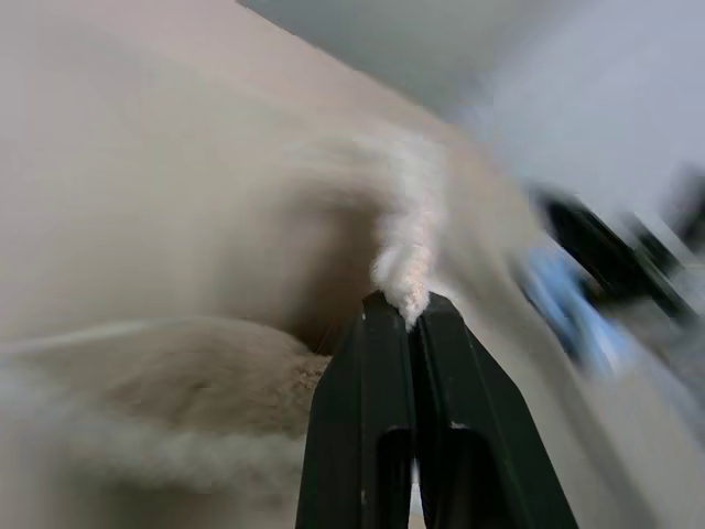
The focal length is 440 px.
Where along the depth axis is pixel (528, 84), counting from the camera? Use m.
0.860 metres
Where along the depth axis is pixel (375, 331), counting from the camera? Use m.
0.074 metres
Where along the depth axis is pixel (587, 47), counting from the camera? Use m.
0.811 metres
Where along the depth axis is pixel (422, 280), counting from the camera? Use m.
0.086 metres
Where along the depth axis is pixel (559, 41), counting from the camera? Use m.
0.830 metres
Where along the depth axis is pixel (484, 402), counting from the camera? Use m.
0.064 metres
